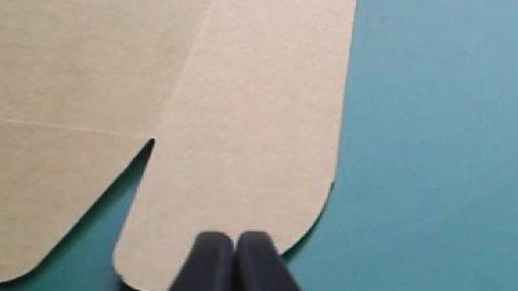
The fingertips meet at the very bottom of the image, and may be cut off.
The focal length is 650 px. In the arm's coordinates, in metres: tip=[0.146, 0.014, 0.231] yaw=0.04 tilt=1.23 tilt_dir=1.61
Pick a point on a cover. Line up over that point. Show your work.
Cover: at (260, 71)
Going straight down, the gripper lands: below the image
Offset right in the image ≈ 0.021 m
Offset up in the image ≈ 0.264 m
Image right, in the arm's axes = (cos(yaw), sin(yaw)) = (cos(0.04), sin(0.04)) = (0.999, 0.040)
Image up, in the arm's axes = (-sin(yaw), cos(yaw)) = (-0.040, 0.999)
Move = offset right × image right + offset up × image up = 0.021 × (0.999, 0.040) + 0.264 × (-0.040, 0.999) = (0.010, 0.265) m
Target = tip + move = (0.146, 0.014) + (0.010, 0.265) = (0.156, 0.279) m
Distance to move = √(0.010² + 0.265²) = 0.265 m
Lined up to begin with (within 0.02 m)? 0.265 ≥ 0.02, so no
